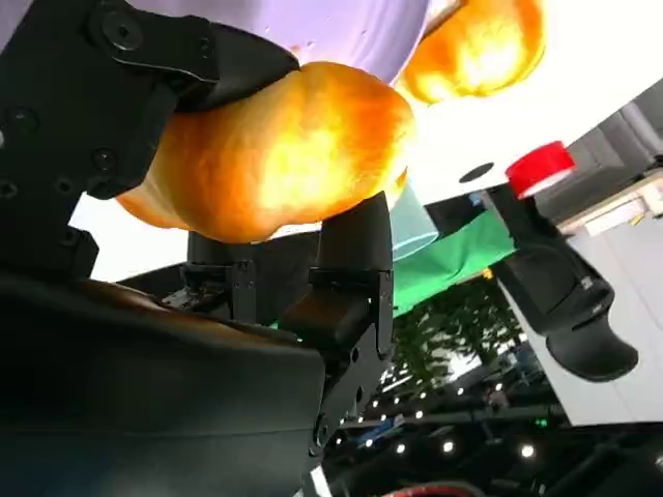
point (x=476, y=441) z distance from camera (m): 4.57
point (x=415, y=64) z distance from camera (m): 0.27
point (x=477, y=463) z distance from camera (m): 4.37
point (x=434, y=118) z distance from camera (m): 0.39
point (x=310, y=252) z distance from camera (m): 0.86
